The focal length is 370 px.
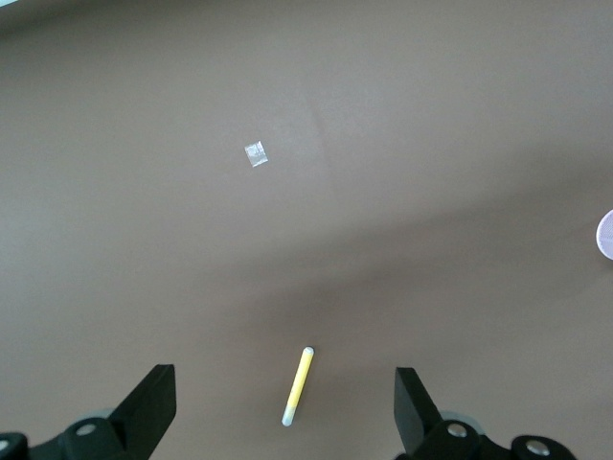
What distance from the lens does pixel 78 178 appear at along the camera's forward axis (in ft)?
1.751

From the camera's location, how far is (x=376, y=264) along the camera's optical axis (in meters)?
0.541

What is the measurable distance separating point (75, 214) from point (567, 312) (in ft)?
2.434

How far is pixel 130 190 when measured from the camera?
534 millimetres

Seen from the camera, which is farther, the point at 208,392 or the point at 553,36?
the point at 208,392

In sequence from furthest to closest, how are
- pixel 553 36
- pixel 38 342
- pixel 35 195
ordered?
pixel 38 342 → pixel 35 195 → pixel 553 36

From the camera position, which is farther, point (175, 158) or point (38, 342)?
point (38, 342)

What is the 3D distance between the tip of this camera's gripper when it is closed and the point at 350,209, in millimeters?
384

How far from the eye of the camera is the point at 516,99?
499 mm

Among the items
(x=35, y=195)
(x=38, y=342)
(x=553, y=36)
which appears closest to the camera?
(x=553, y=36)

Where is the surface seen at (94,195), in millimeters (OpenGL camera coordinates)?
(-313, 57, -537)

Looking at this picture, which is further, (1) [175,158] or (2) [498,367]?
(2) [498,367]

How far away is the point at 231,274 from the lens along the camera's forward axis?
55.1 cm

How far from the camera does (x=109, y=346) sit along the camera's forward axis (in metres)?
0.575

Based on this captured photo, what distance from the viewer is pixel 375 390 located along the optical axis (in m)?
0.574

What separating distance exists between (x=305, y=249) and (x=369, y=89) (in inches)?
9.40

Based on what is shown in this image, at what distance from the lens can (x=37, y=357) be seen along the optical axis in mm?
582

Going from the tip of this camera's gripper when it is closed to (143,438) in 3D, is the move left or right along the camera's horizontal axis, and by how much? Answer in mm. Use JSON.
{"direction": "left", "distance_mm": 45}

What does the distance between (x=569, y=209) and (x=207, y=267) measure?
0.527 m

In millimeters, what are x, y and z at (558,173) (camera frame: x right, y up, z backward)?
(348, 84, -513)

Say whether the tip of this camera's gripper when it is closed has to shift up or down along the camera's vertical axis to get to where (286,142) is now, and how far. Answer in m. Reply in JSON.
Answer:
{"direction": "up", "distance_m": 0.190}

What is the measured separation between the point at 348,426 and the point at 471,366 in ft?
0.704

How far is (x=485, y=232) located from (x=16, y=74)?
694mm

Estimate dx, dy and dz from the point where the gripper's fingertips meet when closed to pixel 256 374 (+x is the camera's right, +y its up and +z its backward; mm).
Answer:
(-73, -155, -412)

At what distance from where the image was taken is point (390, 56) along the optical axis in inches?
19.50

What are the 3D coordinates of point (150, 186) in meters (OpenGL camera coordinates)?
(-0.228, 0.069, -0.533)

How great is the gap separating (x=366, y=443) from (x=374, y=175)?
1.386ft
